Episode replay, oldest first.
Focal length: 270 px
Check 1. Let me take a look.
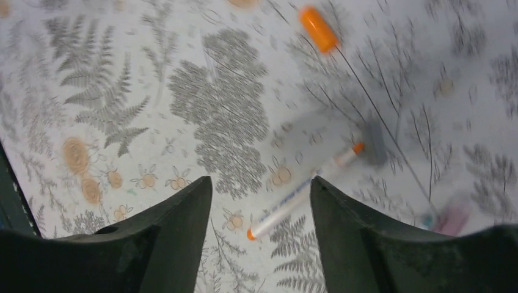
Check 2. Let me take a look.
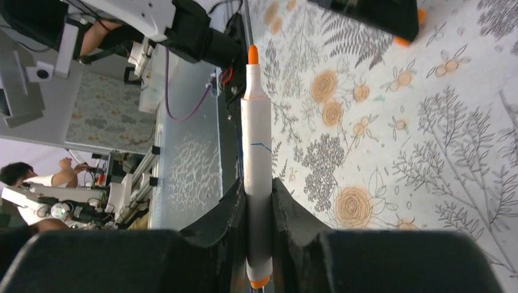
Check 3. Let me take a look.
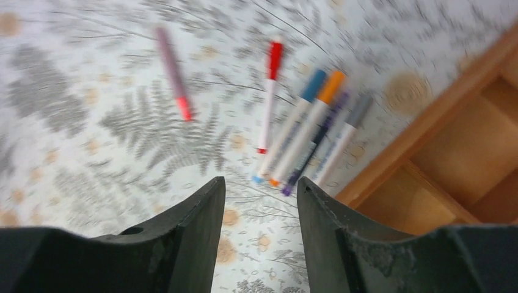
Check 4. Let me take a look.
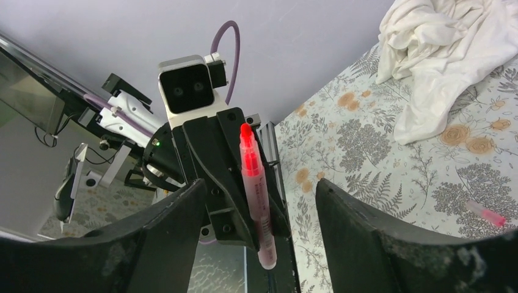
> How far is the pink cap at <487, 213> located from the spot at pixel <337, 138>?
Around 31.6 cm
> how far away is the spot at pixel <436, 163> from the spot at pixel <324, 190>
Around 36.5 cm
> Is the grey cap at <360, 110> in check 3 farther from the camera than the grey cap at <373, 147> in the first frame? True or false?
True
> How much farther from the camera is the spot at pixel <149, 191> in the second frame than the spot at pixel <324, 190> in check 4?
69.7 cm
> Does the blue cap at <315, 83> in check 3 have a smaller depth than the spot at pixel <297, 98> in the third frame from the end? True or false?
True
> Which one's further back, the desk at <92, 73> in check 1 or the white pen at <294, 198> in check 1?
The desk
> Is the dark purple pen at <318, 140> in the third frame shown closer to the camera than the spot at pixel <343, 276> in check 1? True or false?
False
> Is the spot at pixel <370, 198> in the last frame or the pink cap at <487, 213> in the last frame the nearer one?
The pink cap at <487, 213> in the last frame
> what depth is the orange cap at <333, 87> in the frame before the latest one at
Around 23.6 cm
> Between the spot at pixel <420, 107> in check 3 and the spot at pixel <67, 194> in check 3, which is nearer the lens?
The spot at pixel <420, 107> in check 3
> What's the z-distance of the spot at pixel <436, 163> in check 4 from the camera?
Around 40.3 cm
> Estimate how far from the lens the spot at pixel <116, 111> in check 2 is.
Around 224.3 cm
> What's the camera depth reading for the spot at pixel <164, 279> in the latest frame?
Around 8.5 cm
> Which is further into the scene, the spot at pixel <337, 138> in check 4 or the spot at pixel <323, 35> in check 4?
The spot at pixel <323, 35> in check 4
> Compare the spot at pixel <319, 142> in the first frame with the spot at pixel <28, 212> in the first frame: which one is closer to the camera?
The spot at pixel <319, 142> in the first frame
